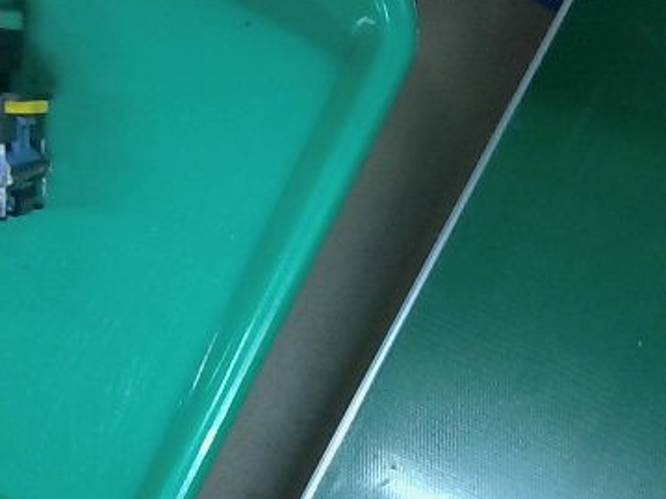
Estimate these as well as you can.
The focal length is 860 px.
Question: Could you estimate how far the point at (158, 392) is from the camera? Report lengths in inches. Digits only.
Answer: 12.5

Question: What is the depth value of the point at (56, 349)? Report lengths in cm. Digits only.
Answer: 31.9

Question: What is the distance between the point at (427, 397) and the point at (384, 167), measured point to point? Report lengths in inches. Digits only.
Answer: 3.7

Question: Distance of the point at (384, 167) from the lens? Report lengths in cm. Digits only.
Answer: 29.8

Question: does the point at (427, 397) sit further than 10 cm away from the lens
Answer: yes

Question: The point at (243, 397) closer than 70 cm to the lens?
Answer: yes

